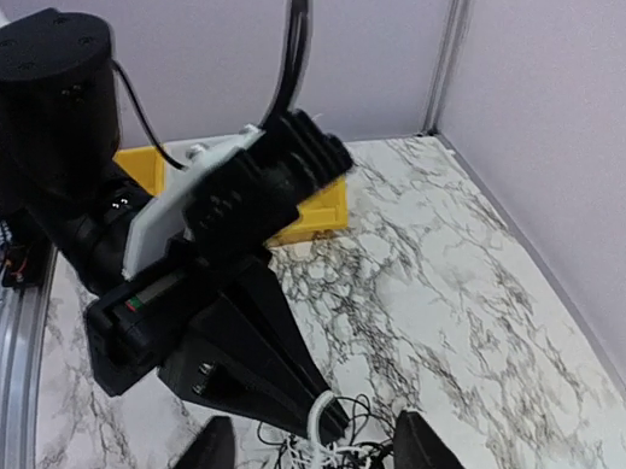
<question>Does the gap between the lens and the spot at pixel (512, 321) exceed 25 centimeters?</question>
<answer>yes</answer>
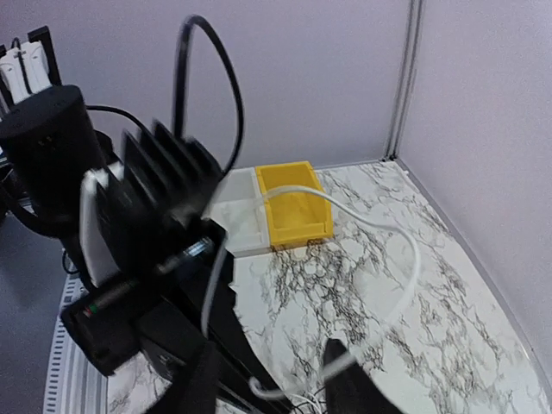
<question>Does the gap between the lens and the spot at pixel (288, 133) exceed 97 centimeters?</question>
<answer>no</answer>
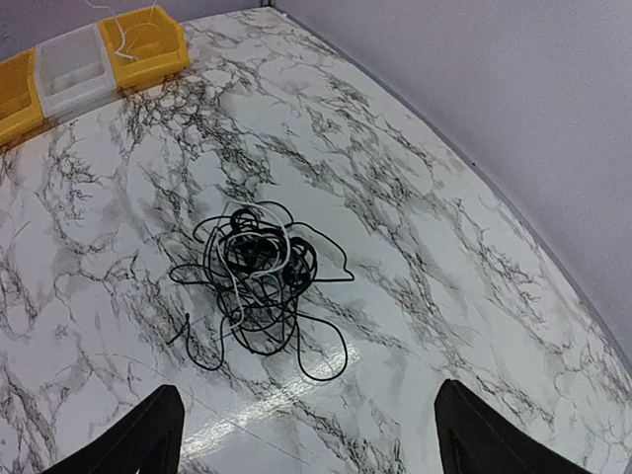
<question>Does the gap between the lens and the spot at pixel (561, 252) exceed 79 centimeters?</question>
<answer>no</answer>
